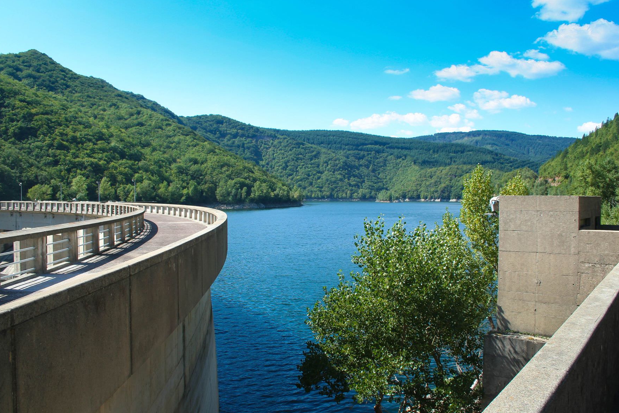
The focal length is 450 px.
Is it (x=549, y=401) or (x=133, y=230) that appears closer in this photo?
(x=549, y=401)

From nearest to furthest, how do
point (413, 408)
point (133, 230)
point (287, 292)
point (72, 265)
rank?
point (72, 265) < point (413, 408) < point (133, 230) < point (287, 292)

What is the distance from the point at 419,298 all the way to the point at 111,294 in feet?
36.5

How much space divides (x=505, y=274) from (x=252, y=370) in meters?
12.4

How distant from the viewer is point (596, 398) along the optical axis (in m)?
4.47

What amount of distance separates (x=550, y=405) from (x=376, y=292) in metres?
12.5

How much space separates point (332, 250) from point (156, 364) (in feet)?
152

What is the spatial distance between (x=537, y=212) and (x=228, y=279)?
89.9 feet

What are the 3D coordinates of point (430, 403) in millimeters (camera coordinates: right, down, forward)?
(3845, 6260, 14337)

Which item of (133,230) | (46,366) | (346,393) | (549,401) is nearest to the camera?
(549,401)

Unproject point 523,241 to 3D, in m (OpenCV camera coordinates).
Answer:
(7.59, 1.23, 16.04)

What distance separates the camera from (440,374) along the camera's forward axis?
1449 cm

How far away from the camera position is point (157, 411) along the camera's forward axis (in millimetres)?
8111

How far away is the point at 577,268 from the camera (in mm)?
15136

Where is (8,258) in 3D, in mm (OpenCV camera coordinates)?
(-28208, 4912, 42502)

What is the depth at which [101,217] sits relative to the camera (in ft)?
107

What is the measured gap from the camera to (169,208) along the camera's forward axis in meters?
36.7

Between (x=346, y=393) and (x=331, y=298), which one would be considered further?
(x=346, y=393)

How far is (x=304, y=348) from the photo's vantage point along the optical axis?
23.8 m

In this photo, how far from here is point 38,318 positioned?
14.3 ft

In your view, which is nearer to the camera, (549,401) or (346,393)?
(549,401)

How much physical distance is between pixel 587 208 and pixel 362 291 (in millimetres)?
8546

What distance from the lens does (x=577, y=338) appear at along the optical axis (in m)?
4.18
